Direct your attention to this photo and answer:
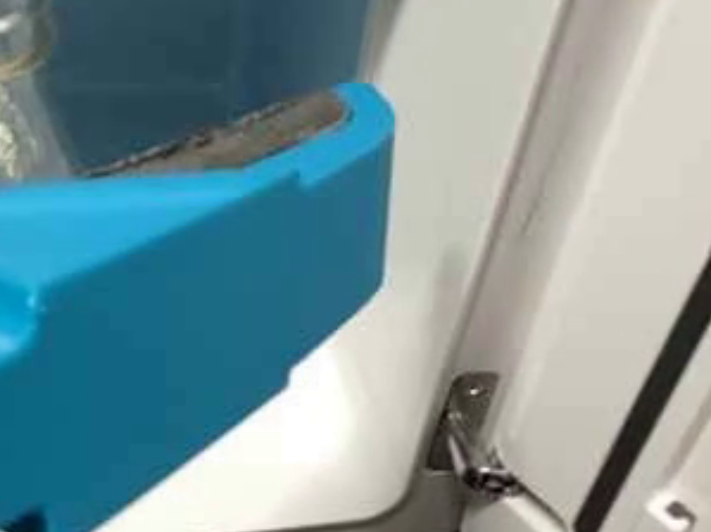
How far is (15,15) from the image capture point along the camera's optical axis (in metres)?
0.18

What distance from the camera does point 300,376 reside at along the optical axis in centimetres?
28.7

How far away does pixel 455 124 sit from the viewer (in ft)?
0.71

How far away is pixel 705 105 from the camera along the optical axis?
0.17 m

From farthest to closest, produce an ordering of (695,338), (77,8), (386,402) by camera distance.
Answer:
(77,8), (386,402), (695,338)

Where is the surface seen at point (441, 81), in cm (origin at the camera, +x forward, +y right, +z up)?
(22.0, 1.8, 3.9)

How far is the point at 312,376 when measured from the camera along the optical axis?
286mm

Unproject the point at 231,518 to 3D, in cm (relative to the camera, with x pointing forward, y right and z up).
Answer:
(25.0, -3.0, -6.2)

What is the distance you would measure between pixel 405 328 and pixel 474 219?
0.04 m

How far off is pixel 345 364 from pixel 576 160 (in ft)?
0.36

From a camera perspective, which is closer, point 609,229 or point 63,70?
point 609,229

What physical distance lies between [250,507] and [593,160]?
0.12 m

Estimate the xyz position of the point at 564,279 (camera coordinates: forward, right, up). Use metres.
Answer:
(0.204, 0.041, -0.003)

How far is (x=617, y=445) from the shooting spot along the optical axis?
0.20 metres

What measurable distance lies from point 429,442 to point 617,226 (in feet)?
0.26

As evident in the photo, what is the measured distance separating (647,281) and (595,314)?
0.050 ft

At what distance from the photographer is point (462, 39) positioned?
209mm

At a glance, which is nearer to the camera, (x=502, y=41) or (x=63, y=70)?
(x=502, y=41)

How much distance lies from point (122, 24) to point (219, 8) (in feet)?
0.12

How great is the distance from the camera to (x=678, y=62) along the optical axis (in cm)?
17.1

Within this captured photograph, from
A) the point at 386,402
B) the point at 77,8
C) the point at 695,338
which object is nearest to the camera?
the point at 695,338

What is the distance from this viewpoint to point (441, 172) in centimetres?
22.2

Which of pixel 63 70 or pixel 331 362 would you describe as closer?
pixel 331 362
